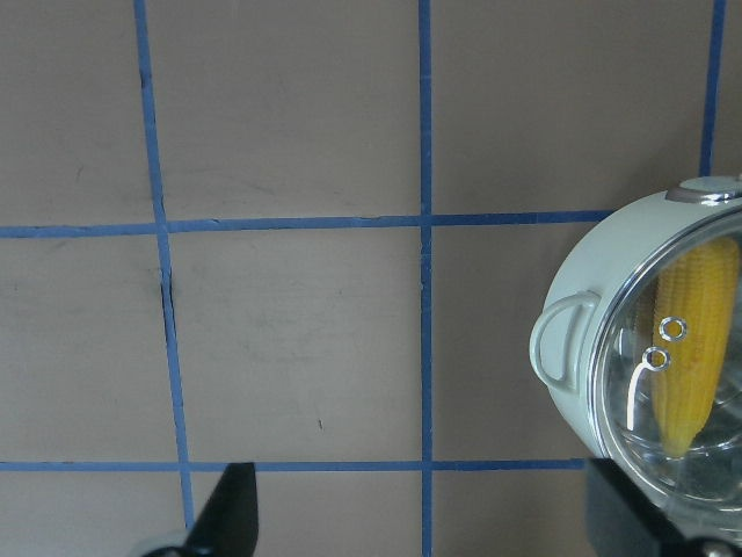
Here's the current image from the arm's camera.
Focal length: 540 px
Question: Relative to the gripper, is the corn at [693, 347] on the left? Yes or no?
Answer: No

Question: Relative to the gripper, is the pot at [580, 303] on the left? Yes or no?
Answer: No

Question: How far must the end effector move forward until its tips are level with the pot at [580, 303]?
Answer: The pot at [580, 303]: 21.1 cm.

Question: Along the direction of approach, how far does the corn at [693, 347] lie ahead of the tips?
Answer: 23.6 cm forward.

